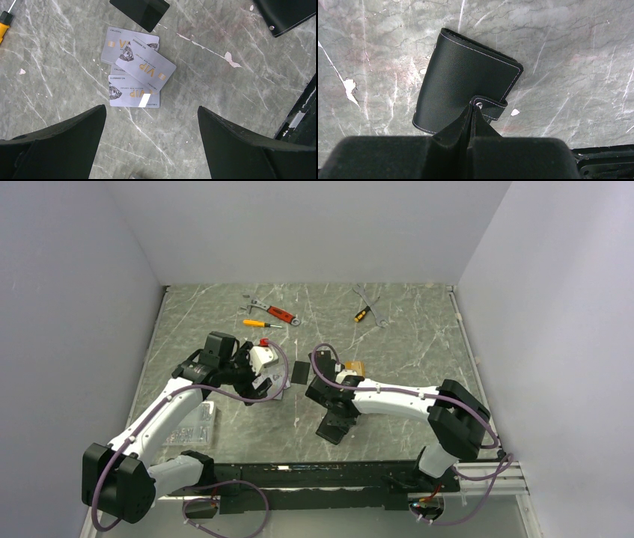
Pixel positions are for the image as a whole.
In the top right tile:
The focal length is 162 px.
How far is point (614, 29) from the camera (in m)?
0.14
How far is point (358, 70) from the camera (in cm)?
15.5
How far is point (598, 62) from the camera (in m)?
0.15
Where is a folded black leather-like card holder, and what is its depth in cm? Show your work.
Position in the image: (459, 82)
Edge pixels: (425, 75), (503, 110)
Size in the image = √((503 − 425)² + (110 − 75)²) = 85 px
True size ≈ 8.0 cm
Depth = focal length × true size / size in the image = 162 × 8.0 / 85 = 15.2 cm
